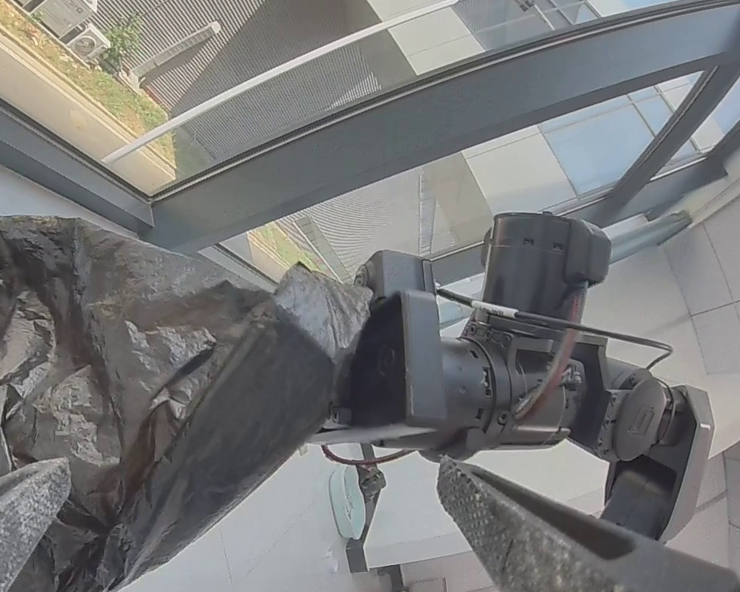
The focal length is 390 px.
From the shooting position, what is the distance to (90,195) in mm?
645

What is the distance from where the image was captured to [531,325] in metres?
0.205

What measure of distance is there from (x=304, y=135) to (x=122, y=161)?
1.389 feet

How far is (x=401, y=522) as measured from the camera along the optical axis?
82.15 inches

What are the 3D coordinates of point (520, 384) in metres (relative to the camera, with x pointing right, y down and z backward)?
(0.077, 0.044, -0.200)

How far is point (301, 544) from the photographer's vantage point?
54.42 inches

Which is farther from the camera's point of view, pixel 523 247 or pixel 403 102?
pixel 403 102

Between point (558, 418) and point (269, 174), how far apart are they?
793 mm

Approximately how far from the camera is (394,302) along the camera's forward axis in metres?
0.160

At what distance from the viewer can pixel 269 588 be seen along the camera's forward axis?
1016mm

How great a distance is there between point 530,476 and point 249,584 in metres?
1.692

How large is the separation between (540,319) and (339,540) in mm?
2096

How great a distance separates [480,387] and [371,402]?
0.206 ft

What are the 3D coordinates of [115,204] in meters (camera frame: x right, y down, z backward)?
(-0.545, -0.202, -0.716)

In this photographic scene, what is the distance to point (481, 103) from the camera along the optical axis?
2.708ft

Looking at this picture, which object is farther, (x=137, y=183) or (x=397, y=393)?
(x=137, y=183)

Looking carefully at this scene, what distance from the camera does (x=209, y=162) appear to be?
0.860 m

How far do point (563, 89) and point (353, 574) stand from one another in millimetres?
2303

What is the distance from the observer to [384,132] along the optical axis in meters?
0.838

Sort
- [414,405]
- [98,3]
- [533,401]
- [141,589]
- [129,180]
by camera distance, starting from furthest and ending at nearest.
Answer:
[129,180] > [141,589] > [98,3] > [533,401] > [414,405]

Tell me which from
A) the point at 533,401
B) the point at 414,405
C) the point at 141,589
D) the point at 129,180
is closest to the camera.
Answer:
the point at 414,405

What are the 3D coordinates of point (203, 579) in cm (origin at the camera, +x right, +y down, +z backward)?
(-33.2, 66.2, -72.8)

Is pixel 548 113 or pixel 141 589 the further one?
pixel 548 113
